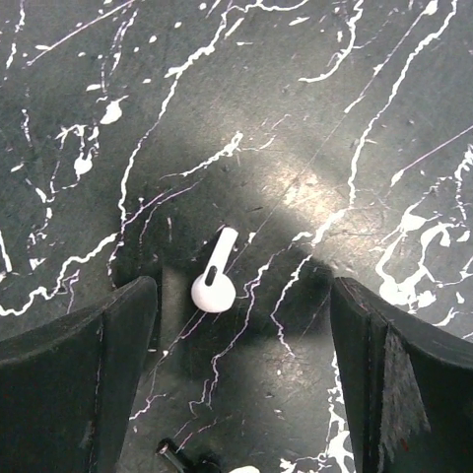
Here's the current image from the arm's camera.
sideways move to the white earbud near (214, 293) = 10 mm left
